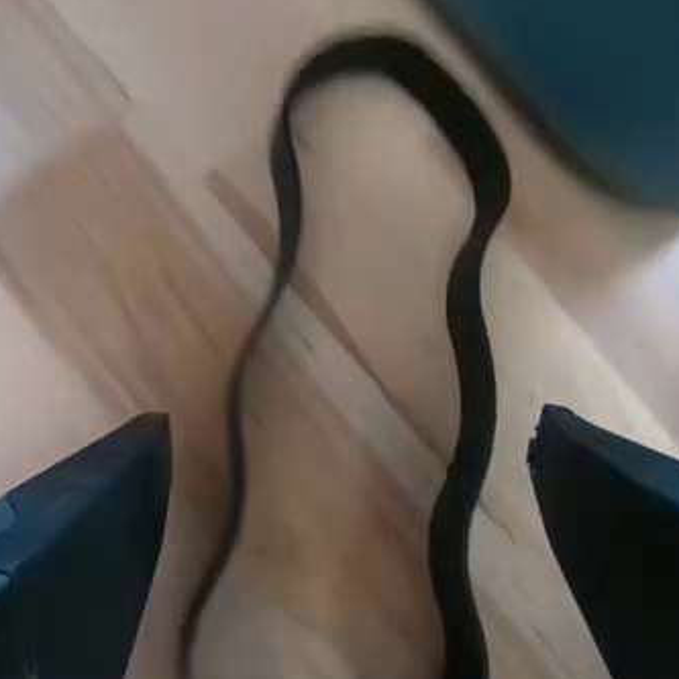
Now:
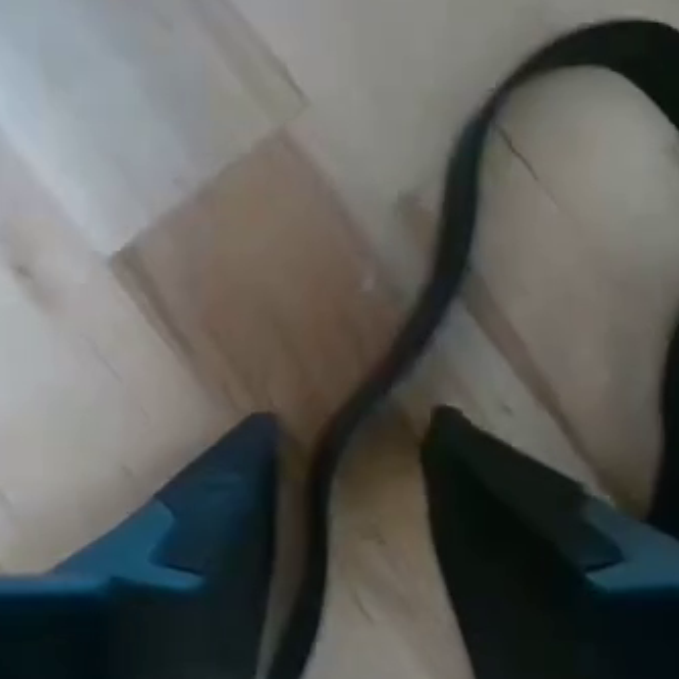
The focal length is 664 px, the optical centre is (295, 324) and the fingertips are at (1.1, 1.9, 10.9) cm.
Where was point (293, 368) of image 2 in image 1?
[123, 317]
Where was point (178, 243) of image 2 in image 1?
[22, 212]
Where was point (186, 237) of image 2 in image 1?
[29, 207]
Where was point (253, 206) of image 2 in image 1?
[87, 182]
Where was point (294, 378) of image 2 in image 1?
[125, 325]
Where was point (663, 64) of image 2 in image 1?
[411, 71]
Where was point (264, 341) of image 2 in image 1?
[96, 295]
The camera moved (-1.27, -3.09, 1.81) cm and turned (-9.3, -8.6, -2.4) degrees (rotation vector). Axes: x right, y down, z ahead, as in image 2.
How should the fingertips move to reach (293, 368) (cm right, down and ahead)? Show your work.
Same point in image 1: (123, 317)
Lens distortion: small
With the camera's turn undone = (123, 317) rotated by (9.3, 8.6, 2.4) degrees = (227, 204)
Parallax in y = 204 - 368 = -164 px
Pixels from centre = 204 - 324 = -120 px
Depth = (focal length * move down - pixels from centre * move ahead) / parallax = (664 * (-3.09) - (-120) * 1.81) / (-164) = (-2051.76 - (-217.2)) / (-164) = -1834.56 / (-164) = 11.2 cm
Right of the camera = (x - centre x) * depth / focal length = (293 - 295) * 11.2 / 664 = 0.0 cm
Down from the camera = (y - centre y) * depth / focal length = (368 - 324) * 11.2 / 664 = 0.7 cm
From the fingertips = (right, down, depth) - fingertips = (0.0, 0.7, 11.2) - (1.1, 1.9, 10.9) = (-1.1, -1.2, 0.3) cm
Would the fingertips close on that exact spot? maybe
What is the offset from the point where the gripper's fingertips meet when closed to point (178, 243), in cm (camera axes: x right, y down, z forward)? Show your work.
Same point in image 1: (22, 212)
Lens distortion: small
With the camera's turn undone = (22, 212) rotated by (9.3, 8.6, 2.4) degrees = (131, 96)
Parallax in y = 96 - 243 = -147 px
Pixels from centre = 96 - 324 = -228 px
Depth = (focal length * move down - pixels from centre * move ahead) / parallax = (664 * (-3.09) - (-228) * 1.81) / (-147) = (-2051.76 - (-412.68)) / (-147) = -1639.08 / (-147) = 11.2 cm
Right of the camera = (x - centre x) * depth / focal length = (178 - 295) * 11.2 / 664 = -2.0 cm
Down from the camera = (y - centre y) * depth / focal length = (243 - 324) * 11.2 / 664 = -1.4 cm
From the fingertips = (right, down, depth) - fingertips = (-2.0, -1.4, 11.2) - (1.1, 1.9, 10.9) = (-3.1, -3.3, 0.3) cm
Would the fingertips close on that exact spot? no
